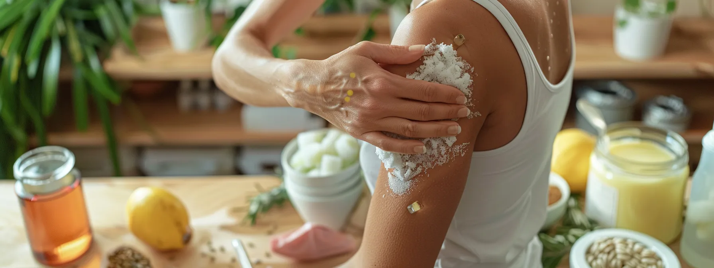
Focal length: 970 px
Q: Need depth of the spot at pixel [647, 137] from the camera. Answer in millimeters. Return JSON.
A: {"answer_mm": 1093}
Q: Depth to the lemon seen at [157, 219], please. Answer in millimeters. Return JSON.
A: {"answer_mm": 1034}
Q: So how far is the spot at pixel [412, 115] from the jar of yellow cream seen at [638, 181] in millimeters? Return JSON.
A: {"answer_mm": 341}
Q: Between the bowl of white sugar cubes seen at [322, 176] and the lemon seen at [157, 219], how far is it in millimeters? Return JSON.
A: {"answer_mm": 181}
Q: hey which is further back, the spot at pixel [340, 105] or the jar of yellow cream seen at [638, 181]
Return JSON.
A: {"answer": "jar of yellow cream seen at [638, 181]"}
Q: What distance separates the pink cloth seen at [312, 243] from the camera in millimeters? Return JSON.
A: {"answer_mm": 1024}
